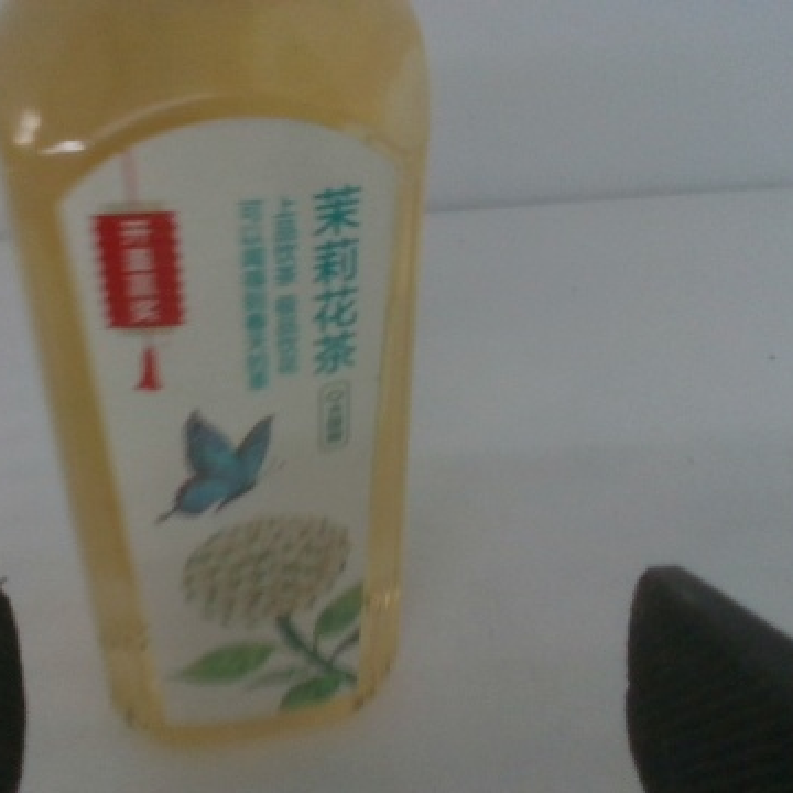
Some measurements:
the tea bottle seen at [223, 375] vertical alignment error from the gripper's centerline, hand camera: 2 centimetres up
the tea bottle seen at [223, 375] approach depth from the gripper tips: 4 centimetres
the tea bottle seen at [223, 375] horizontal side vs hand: Left
